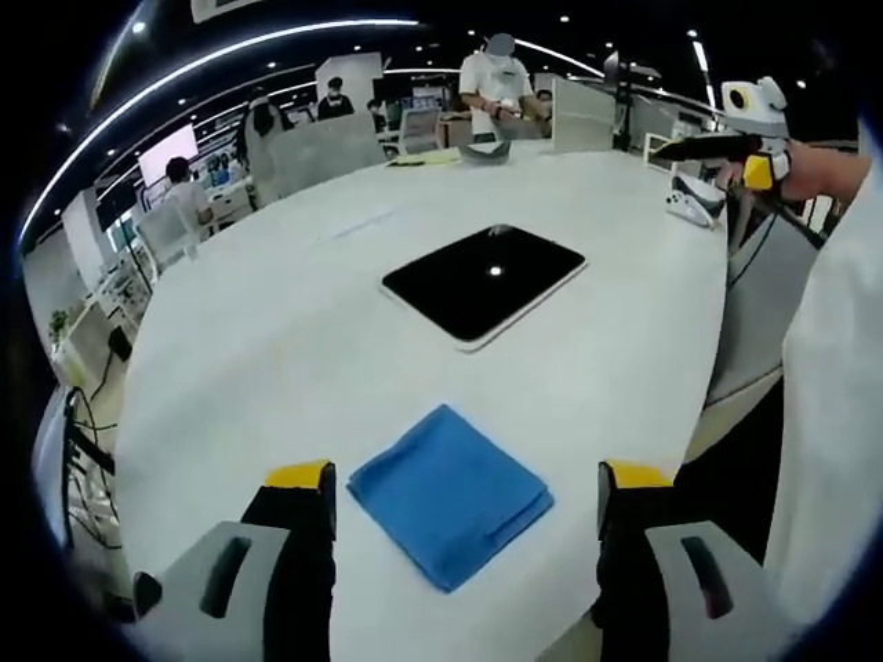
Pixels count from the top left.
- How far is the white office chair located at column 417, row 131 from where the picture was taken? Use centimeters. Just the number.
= 225.2
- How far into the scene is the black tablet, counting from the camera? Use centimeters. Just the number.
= 32.0
